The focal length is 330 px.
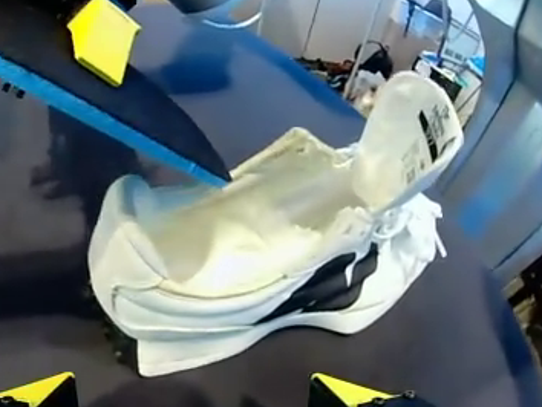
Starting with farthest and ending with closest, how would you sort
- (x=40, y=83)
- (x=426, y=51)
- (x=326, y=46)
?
(x=326, y=46)
(x=426, y=51)
(x=40, y=83)

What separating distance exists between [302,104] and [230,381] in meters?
0.391

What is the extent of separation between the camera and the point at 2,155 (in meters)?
0.268

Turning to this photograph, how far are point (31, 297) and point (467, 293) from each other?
422mm

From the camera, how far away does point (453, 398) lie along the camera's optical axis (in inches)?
8.64

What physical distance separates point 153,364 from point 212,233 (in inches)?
3.53

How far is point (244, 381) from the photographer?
0.190 metres

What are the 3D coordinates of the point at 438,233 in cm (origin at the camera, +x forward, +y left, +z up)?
(35.7, -20.7, -2.7)

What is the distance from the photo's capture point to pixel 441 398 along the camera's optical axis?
0.711 ft

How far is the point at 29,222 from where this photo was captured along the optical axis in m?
0.223

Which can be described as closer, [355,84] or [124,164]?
[124,164]

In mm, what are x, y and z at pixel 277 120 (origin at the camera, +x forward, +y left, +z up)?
(418, -12, 110)

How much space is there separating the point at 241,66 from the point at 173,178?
0.311 meters

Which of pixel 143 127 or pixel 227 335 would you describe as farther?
pixel 227 335

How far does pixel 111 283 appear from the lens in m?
0.125

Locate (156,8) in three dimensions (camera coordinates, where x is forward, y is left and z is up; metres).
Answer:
(0.747, 0.273, 0.559)

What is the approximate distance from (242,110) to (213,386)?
33.4 centimetres

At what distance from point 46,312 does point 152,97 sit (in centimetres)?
16.9

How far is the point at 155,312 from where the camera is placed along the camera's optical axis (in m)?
0.136

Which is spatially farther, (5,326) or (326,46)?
(326,46)

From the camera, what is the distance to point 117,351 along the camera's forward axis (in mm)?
178

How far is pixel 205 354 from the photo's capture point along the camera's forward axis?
183 mm

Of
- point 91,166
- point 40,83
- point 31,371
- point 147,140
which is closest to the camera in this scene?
point 40,83
